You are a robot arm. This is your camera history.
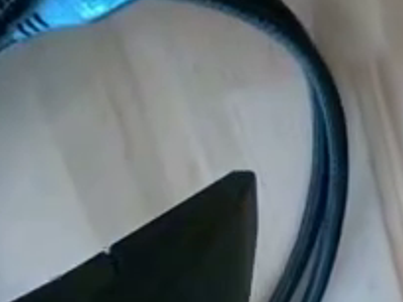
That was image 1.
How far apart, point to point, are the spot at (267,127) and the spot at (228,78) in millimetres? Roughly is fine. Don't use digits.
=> seventeen millimetres
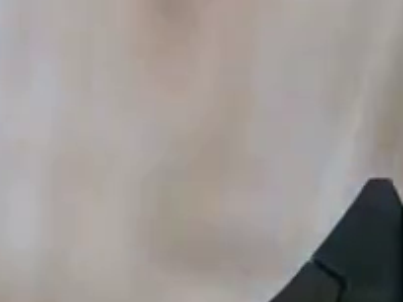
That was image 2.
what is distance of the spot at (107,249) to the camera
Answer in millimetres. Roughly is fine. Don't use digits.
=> one hundred seventy-two millimetres
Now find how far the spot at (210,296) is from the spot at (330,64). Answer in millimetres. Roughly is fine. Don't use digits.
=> sixty-eight millimetres
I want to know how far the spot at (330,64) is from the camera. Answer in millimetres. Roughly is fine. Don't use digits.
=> one hundred forty-one millimetres
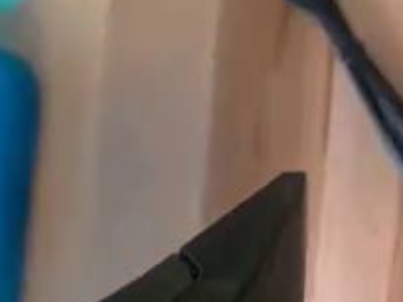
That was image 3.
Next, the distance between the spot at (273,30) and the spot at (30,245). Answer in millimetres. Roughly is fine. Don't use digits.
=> one hundred twenty-six millimetres
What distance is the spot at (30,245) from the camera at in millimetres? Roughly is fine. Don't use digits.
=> two hundred seventy millimetres
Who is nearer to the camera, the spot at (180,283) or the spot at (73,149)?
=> the spot at (180,283)
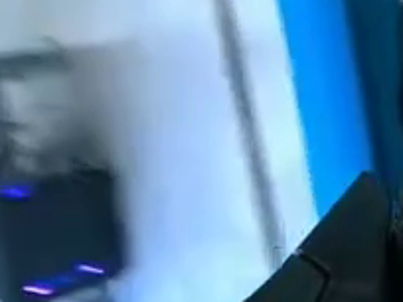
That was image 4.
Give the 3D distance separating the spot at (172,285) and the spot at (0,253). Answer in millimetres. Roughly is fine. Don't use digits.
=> six hundred fifty-six millimetres
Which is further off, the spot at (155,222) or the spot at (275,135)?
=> the spot at (155,222)
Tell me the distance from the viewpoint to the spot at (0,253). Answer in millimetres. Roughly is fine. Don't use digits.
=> two thousand six hundred ninety-five millimetres
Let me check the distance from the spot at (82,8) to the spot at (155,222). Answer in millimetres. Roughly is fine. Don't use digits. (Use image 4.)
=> one thousand three millimetres
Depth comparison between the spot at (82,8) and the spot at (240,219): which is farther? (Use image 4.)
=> the spot at (82,8)
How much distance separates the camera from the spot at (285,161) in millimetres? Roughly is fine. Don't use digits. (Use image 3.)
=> two hundred thirty millimetres
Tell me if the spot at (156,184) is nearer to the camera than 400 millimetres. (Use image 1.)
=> yes
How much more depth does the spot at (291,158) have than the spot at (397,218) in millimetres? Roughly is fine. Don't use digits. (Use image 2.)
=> sixty-seven millimetres
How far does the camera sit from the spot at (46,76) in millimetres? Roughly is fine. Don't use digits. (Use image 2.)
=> one hundred sixty-one millimetres
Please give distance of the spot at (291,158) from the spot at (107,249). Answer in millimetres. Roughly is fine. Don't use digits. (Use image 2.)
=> fifty-three millimetres
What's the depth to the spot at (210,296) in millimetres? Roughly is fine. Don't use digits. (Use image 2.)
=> one hundred sixty-eight millimetres
